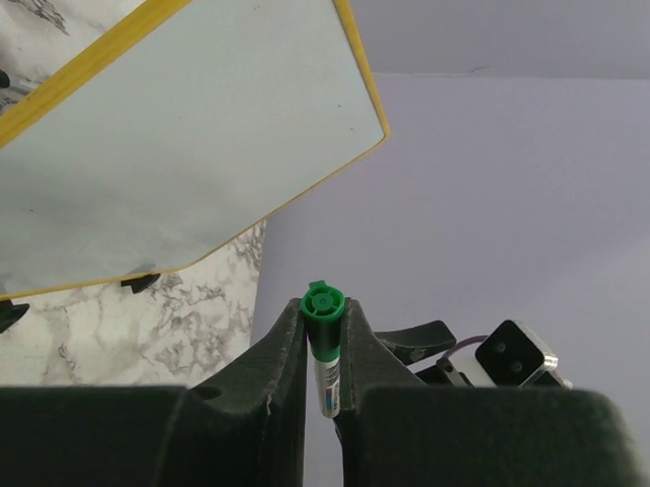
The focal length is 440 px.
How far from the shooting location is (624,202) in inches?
31.48

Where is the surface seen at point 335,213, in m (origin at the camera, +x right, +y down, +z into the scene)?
(0.023, -0.062, 0.916)

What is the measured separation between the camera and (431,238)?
0.871 meters

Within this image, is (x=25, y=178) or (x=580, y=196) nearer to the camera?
(x=25, y=178)

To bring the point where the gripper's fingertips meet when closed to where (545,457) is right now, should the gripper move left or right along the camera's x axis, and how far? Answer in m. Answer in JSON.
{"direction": "right", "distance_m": 0.016}

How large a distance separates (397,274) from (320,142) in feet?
1.808

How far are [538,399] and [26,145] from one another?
191 millimetres

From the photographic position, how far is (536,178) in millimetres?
849

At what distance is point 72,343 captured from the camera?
1.284 feet

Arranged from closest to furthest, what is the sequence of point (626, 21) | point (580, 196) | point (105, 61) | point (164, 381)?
point (105, 61) < point (164, 381) < point (626, 21) < point (580, 196)

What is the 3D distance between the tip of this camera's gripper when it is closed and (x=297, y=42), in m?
0.123

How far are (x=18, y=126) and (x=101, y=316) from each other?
0.311m

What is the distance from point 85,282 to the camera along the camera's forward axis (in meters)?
0.365

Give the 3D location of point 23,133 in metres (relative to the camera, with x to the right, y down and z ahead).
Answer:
(-0.107, -0.039, 0.160)

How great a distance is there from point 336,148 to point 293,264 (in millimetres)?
532

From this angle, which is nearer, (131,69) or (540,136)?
(131,69)

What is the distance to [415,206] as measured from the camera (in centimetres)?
89.0

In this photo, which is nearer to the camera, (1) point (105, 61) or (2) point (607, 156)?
(1) point (105, 61)

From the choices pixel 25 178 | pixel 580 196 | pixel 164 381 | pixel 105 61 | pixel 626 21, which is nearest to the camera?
pixel 105 61

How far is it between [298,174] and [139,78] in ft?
0.804

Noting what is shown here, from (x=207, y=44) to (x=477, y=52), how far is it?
0.825 metres

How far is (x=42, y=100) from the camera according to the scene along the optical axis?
152 mm

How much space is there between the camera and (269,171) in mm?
357

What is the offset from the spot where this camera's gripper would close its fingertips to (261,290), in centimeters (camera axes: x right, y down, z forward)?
(-12.8, 7.6, 75.7)

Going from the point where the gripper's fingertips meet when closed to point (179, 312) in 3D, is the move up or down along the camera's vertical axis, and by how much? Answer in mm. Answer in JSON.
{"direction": "down", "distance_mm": 69}

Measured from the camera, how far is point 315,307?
12.5 cm

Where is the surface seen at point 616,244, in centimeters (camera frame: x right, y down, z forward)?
(54.5, 0.1, 78.8)
